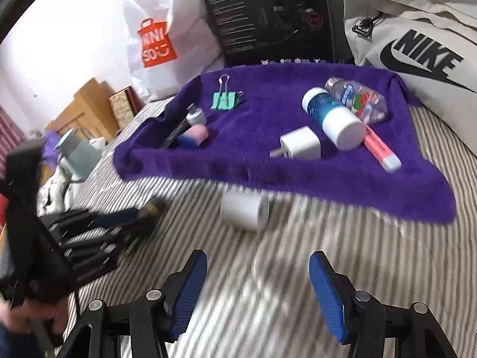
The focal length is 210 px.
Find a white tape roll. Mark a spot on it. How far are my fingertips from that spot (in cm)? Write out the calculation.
Where the fingertips would meet: at (260, 258), depth ≈ 12.9 cm
White tape roll: at (244, 211), depth ≈ 15.6 cm
Ahead = object depth - fingertip depth = 15.6 - 12.9 = 2.7 cm
Right of the fingertips ≈ -1.2 cm
Down from the fingertips ≈ -2.9 cm
Distance = √(ahead² + right² + down²) = √(2.7² + (-1.2)² + (-2.9)²) = 4.1 cm
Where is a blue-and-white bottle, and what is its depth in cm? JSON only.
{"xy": [332, 115], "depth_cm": 17.3}
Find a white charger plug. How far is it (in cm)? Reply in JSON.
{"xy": [300, 144], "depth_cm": 17.0}
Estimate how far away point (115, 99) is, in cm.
61.4
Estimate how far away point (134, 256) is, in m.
0.186
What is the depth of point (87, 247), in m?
0.128
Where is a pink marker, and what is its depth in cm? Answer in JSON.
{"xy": [382, 149], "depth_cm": 16.4}
